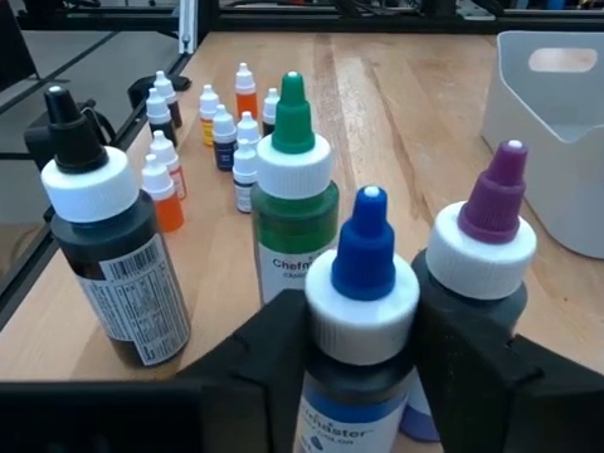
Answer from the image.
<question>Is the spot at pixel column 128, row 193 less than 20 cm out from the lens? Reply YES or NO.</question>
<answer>YES</answer>
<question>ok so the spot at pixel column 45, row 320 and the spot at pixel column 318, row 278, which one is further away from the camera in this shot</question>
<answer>the spot at pixel column 45, row 320</answer>
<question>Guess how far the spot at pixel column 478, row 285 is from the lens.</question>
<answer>10.5 cm</answer>
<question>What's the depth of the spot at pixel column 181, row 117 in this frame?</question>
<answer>39.0 cm</answer>
